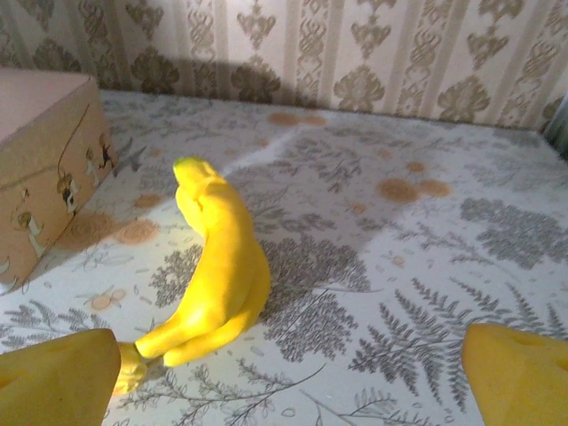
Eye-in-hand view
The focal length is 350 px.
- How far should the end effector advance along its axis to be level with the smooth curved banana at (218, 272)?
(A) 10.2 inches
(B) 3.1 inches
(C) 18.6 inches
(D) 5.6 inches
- B
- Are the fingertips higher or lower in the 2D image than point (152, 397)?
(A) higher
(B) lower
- A
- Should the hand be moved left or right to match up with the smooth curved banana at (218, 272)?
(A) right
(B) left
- B
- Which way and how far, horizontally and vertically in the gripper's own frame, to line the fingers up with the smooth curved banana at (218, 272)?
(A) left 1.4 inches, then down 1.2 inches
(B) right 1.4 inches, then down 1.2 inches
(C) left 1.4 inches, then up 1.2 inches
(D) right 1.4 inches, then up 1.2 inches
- A
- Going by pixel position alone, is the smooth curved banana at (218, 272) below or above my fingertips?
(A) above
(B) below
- A
